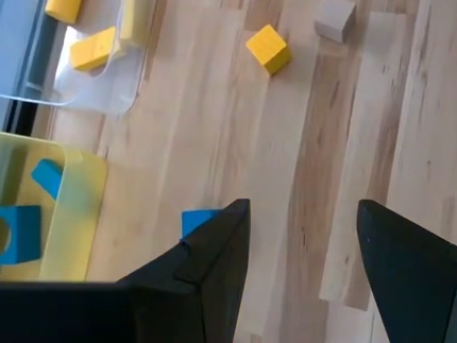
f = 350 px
[request] False or true: from the camera, it is false that the blue block near (x=19, y=217) is right of the yellow cube near (x=268, y=47)?
[reply] true
[request] If a robot sorting these two by position mixed up its rule and ordered them left-to-right instead of right-to-left, which comes first, the yellow cube near (x=268, y=47) or the blue block near (x=19, y=217)?
[reply] the blue block
[request] Scanning the photo from top to bottom, do you reach the blue block near (x=19, y=217) before the yellow cube near (x=268, y=47)?
[reply] no
